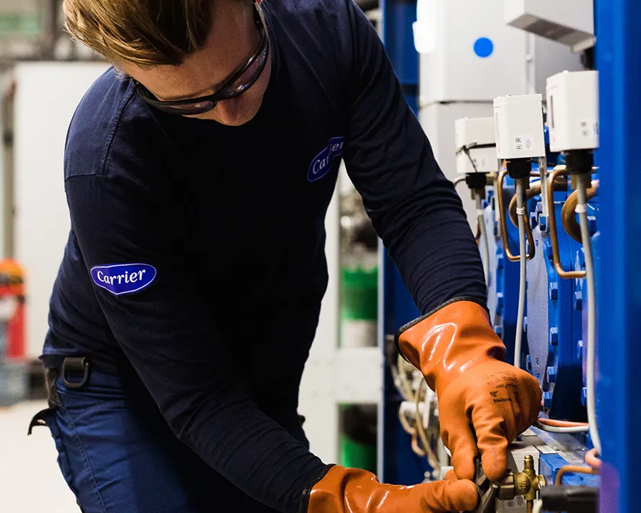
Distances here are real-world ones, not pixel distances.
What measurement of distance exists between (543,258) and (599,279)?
656 mm

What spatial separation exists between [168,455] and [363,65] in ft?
2.06

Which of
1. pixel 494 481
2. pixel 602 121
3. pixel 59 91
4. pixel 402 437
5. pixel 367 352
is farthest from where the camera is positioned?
pixel 59 91

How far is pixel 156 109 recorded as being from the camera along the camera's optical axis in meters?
1.36

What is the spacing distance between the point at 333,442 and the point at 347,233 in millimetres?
613

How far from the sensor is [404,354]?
1433 mm

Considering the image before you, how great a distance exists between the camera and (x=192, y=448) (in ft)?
4.58

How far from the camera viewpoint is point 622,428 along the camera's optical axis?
712 mm

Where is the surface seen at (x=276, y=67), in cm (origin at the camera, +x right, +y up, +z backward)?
(-6, 26, -146)

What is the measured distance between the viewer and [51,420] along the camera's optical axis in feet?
5.49

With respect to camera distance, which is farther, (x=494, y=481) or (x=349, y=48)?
(x=349, y=48)

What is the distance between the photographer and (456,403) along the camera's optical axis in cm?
122

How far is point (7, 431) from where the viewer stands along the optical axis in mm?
5572

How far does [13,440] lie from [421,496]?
4491mm

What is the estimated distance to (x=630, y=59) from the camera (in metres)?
0.69

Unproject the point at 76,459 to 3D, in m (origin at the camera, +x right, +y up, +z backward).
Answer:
(-0.36, -0.30, -1.60)

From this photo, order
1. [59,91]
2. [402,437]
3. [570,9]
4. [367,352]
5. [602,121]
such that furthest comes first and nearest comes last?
[59,91], [367,352], [402,437], [570,9], [602,121]

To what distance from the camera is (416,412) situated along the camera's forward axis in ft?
6.03

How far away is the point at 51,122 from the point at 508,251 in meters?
5.67

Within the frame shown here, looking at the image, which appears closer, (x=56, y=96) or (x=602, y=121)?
(x=602, y=121)

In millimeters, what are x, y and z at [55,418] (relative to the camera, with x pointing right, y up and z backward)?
(-401, -245, -1656)

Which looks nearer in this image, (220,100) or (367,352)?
(220,100)

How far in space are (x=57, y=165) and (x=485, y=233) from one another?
543cm
